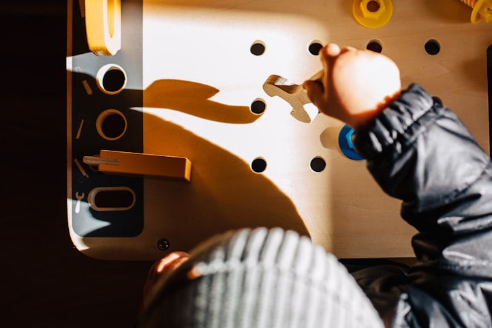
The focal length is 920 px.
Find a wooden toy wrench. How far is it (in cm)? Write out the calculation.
Location: (293, 95)
Edges: (268, 77), (317, 112)
Apparent size = sqrt((317 - 268)^2 + (112 - 77)^2) = 60 px
True size ≈ 5.6 cm
Distance from the camera = focal length * true size / apparent size = 920 * 5.6 / 60 = 85.9 cm
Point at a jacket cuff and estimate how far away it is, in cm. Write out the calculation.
Location: (393, 121)
Edges: (358, 152), (427, 93)
Apparent size = sqrt((427 - 358)^2 + (152 - 93)^2) = 91 px
True size ≈ 7.3 cm
Distance from the camera = focal length * true size / apparent size = 920 * 7.3 / 91 = 73.8 cm
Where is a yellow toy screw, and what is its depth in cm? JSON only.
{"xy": [473, 0], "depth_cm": 85.1}
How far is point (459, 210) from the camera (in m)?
0.74
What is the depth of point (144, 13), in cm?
87.0
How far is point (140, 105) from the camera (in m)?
0.86
